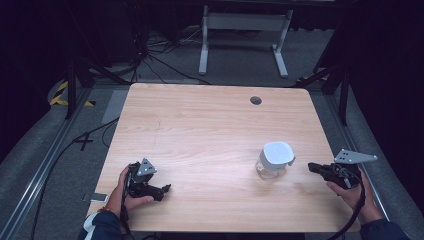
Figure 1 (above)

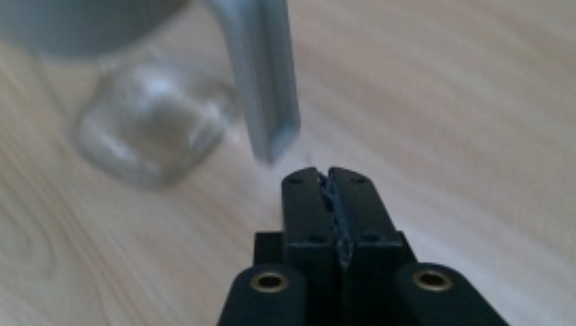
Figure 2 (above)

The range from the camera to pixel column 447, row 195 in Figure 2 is 183 millimetres.
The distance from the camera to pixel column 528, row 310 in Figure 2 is 156 millimetres.
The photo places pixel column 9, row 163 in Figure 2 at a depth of 197 millimetres.
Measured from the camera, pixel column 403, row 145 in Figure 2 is 198 millimetres away.
